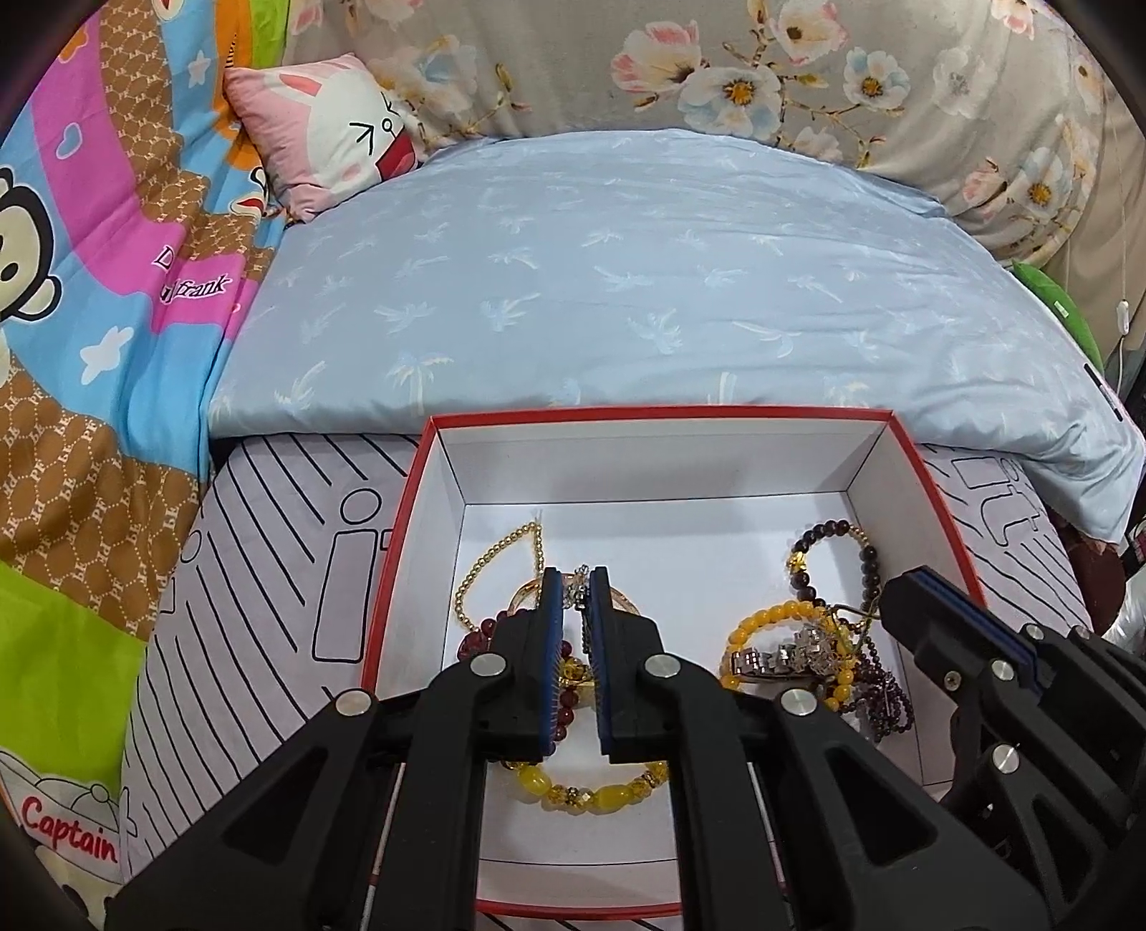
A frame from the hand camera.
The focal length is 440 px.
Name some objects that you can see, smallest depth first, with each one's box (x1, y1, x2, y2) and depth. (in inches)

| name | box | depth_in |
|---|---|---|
| yellow bead bracelet | [503, 761, 668, 814] | 5.2 |
| yellow bead bracelet | [720, 600, 858, 712] | 5.7 |
| white box with red rim | [363, 406, 984, 920] | 8.7 |
| light blue quilt | [210, 130, 1144, 540] | 13.3 |

